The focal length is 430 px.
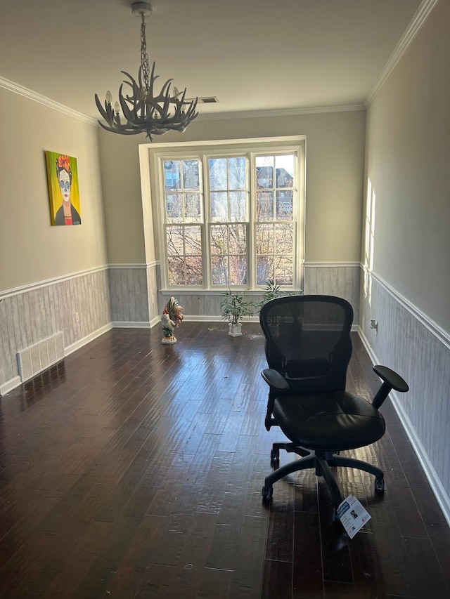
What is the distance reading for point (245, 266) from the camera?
6.08m

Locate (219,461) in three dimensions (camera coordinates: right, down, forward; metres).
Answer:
(-0.04, 0.98, 2.61)

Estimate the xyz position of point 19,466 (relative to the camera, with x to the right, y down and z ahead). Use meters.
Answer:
(-1.25, 1.02, 2.62)

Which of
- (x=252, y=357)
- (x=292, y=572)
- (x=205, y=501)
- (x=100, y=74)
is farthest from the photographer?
(x=252, y=357)

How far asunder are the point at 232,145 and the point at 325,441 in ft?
15.3

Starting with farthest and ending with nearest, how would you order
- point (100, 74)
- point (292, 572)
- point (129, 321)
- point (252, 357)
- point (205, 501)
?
point (129, 321) > point (252, 357) > point (100, 74) > point (205, 501) > point (292, 572)

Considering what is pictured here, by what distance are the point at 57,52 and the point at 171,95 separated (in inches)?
52.4

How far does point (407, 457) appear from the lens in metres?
2.60

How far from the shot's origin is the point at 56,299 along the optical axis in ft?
15.1

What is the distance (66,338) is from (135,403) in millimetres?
1740

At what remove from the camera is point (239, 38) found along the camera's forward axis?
3.05 metres

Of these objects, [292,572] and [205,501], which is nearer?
[292,572]

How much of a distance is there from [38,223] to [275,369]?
3.07 meters

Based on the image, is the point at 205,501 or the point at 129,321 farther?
the point at 129,321

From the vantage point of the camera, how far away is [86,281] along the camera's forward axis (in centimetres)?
525

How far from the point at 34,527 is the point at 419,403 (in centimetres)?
225

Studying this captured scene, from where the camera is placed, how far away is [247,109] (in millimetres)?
5172

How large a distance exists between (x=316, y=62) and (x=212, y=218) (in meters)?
2.72

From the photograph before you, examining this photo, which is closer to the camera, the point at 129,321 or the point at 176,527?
the point at 176,527

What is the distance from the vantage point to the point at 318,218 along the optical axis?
213 inches

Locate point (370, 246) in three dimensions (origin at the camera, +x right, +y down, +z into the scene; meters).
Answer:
(1.57, -0.57, 4.64)

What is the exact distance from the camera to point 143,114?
2732 millimetres

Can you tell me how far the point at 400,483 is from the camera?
2.35 meters
